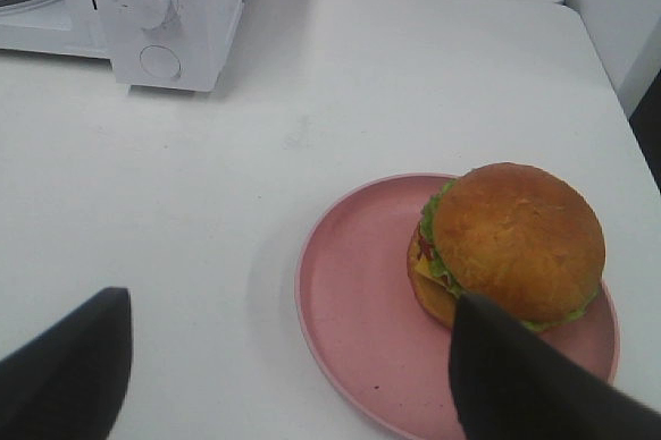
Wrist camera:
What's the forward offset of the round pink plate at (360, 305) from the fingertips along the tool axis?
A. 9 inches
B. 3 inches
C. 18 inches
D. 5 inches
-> A
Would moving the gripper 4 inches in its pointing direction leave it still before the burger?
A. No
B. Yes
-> B
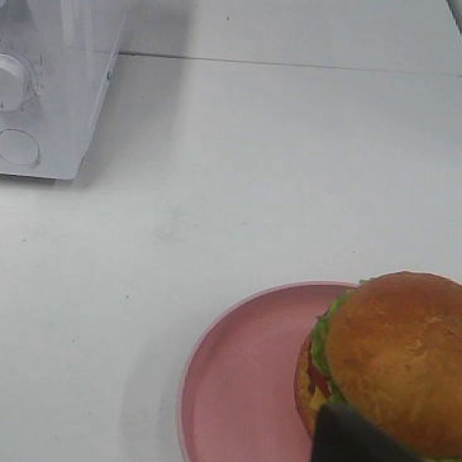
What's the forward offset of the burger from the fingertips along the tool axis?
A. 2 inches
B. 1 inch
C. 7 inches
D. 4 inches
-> C
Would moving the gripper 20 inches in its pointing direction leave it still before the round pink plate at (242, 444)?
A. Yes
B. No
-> B
